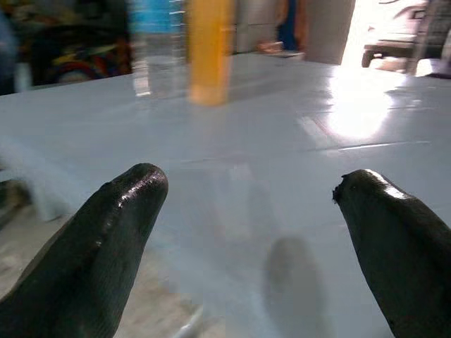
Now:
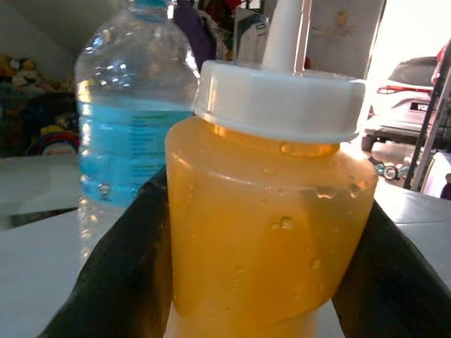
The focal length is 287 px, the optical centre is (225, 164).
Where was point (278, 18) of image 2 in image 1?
out of view
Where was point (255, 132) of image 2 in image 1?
out of view
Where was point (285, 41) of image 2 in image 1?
out of view
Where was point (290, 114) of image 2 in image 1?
out of view
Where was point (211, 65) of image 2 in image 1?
out of view
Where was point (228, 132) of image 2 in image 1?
out of view
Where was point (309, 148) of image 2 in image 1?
out of view
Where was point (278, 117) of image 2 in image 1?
out of view
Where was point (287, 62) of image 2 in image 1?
out of view
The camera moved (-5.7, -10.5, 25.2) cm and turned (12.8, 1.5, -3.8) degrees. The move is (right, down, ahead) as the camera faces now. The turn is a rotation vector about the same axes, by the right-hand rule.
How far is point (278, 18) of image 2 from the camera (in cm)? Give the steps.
Same point in image 1: out of view, so can't triangulate
Depth by eye: about 5.9 cm
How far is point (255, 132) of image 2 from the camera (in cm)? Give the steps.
Same point in image 1: out of view, so can't triangulate
Depth by eye: about 5.8 cm
